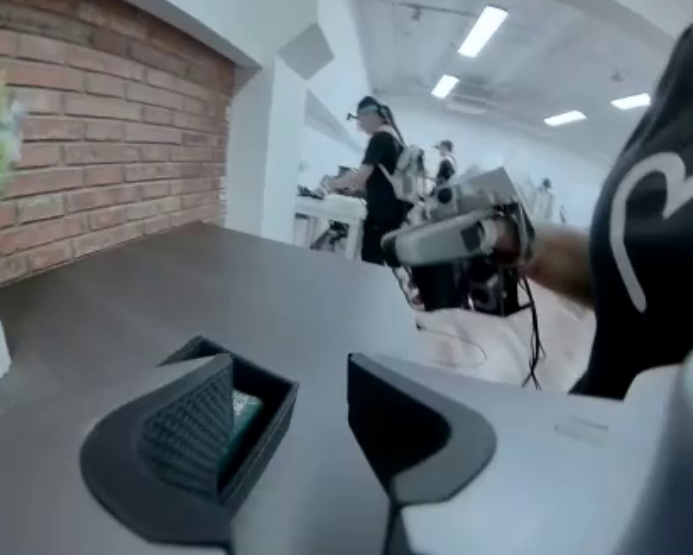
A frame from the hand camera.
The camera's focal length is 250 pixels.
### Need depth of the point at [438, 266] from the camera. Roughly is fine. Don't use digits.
Two hundred sixty millimetres

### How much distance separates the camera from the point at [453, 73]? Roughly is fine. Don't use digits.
Three thousand five hundred fifty-eight millimetres

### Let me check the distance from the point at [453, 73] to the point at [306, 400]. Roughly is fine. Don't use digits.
Five thousand two hundred seventeen millimetres

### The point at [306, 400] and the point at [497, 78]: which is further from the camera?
The point at [497, 78]

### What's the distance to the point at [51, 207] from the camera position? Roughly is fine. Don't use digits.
Three hundred twenty millimetres

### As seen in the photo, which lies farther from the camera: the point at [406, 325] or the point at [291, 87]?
The point at [291, 87]

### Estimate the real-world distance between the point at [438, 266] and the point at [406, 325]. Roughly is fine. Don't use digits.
Three hundred thirty-seven millimetres

